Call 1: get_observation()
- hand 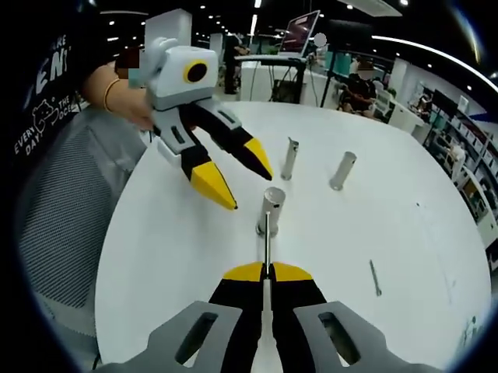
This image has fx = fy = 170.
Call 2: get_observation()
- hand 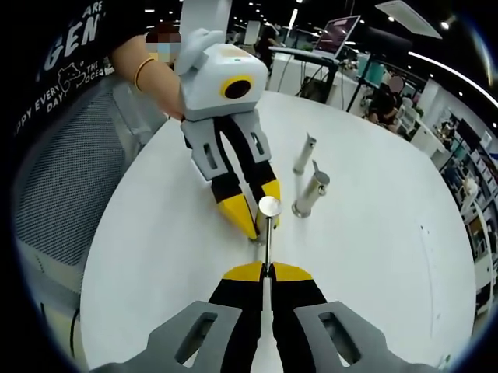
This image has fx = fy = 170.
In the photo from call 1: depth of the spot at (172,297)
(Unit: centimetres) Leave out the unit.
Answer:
12.5
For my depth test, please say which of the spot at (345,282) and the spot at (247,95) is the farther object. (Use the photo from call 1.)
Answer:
spot at (247,95)
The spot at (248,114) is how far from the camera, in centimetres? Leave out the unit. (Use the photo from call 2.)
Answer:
16.5
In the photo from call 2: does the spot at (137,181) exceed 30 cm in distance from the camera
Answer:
no
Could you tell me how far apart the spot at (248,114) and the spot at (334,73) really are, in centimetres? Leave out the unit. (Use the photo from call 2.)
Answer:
74.0
